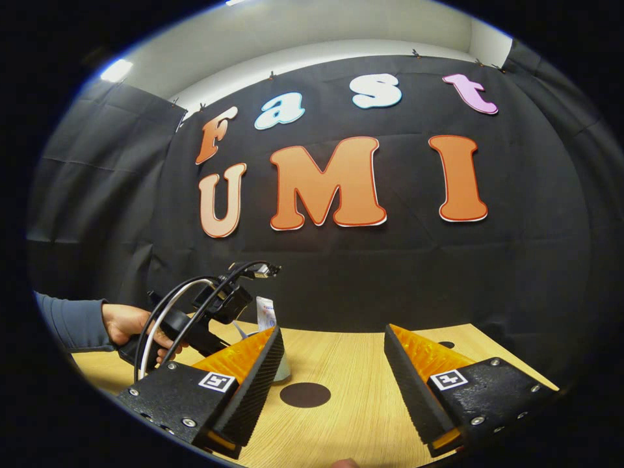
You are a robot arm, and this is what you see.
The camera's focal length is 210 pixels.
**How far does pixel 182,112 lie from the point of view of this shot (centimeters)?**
100 cm

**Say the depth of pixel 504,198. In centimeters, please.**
39 cm

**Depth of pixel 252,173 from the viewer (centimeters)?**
73 cm

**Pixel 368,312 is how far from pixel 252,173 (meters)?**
0.67 m

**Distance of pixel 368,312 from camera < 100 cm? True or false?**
true

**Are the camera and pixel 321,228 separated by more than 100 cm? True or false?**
false

